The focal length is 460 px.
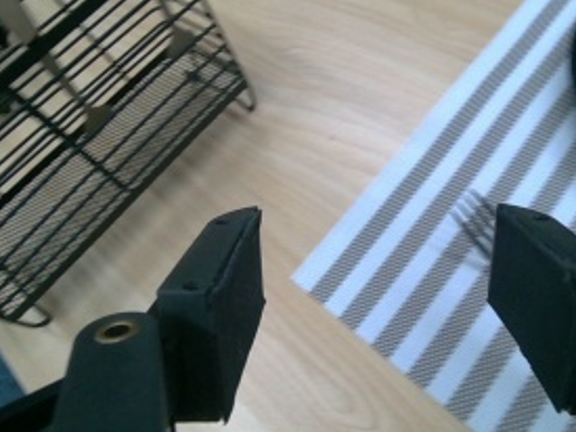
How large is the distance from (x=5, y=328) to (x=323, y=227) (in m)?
0.21

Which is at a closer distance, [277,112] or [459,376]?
[459,376]

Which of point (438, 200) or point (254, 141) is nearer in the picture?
point (438, 200)

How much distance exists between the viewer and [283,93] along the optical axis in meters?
0.33

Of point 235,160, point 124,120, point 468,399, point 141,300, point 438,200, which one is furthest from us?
point 124,120

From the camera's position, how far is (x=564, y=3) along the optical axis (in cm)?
28.6

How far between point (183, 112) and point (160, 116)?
0.063ft

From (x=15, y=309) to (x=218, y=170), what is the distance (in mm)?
139

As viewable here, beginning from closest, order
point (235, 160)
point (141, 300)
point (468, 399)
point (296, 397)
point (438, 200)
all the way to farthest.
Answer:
point (468, 399)
point (296, 397)
point (438, 200)
point (141, 300)
point (235, 160)

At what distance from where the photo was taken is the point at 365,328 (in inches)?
9.20

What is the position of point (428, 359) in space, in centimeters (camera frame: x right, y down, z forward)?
(6.9, 7.0, 21.7)

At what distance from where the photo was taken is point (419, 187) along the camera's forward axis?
25.9 cm

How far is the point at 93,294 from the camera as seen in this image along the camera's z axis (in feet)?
0.98

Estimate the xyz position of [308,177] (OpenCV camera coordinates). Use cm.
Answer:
(1.4, -2.4, 28.7)

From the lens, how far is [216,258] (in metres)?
0.08

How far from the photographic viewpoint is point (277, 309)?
25.4cm

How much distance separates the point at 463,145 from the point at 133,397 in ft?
0.81

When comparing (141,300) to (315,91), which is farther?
(315,91)

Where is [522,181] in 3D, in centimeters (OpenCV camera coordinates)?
(13.1, -1.9, 24.1)

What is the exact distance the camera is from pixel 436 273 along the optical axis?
23.4cm

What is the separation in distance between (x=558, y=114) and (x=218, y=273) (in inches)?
10.00

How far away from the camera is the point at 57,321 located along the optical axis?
0.972ft

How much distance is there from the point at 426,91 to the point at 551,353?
0.24m
